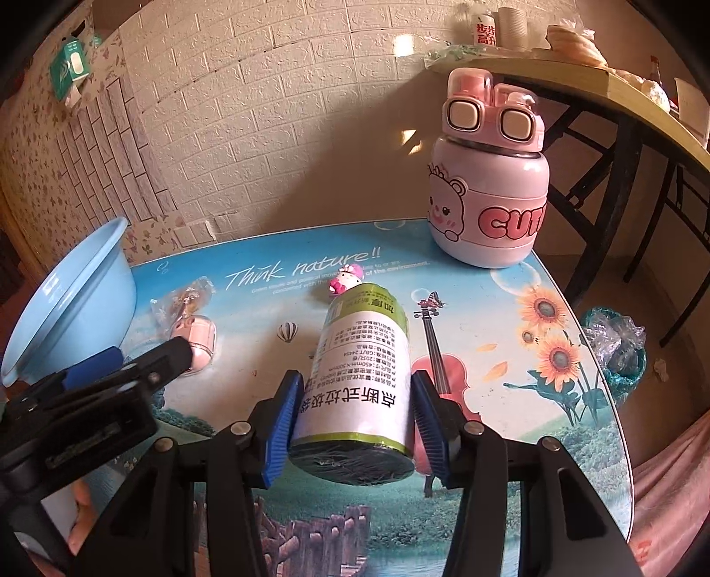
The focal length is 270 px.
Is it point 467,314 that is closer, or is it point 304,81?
point 467,314

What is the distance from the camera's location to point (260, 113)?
0.577 m

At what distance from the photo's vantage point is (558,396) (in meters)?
0.129

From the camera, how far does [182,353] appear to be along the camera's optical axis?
122 mm

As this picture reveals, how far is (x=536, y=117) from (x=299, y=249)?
243 mm

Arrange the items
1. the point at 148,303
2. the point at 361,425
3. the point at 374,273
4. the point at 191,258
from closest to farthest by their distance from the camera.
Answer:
the point at 361,425
the point at 374,273
the point at 148,303
the point at 191,258

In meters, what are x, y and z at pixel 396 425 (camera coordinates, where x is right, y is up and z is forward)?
(0.014, -0.042, 0.088)

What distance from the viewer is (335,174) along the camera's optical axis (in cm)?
72.8

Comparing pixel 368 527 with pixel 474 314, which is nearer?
pixel 368 527

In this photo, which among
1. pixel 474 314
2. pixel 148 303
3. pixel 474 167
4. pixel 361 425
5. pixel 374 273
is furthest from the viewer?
pixel 148 303

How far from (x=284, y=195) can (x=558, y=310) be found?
794 millimetres

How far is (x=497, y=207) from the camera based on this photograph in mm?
165

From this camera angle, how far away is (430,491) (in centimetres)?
10.9

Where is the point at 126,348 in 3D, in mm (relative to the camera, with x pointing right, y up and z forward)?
(-238, -45, 205)

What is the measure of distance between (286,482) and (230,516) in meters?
0.091

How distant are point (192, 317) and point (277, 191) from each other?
697 mm

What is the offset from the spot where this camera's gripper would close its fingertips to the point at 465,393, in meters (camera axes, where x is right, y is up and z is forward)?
(0.063, -0.015, 0.016)

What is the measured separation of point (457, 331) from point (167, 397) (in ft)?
0.723

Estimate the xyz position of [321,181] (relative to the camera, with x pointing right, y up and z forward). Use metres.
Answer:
(-0.103, 0.366, 0.744)

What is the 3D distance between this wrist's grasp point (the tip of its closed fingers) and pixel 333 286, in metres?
0.087

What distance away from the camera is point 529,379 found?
0.465ft

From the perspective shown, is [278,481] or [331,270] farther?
[331,270]

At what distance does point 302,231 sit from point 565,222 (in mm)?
972

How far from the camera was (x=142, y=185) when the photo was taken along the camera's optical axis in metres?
0.693

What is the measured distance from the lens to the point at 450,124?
144 millimetres

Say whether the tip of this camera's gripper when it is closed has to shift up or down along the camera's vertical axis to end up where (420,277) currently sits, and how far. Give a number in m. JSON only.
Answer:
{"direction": "up", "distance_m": 0.059}

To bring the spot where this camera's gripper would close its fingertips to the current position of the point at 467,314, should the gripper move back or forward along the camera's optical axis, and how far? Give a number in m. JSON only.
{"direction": "forward", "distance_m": 0.056}
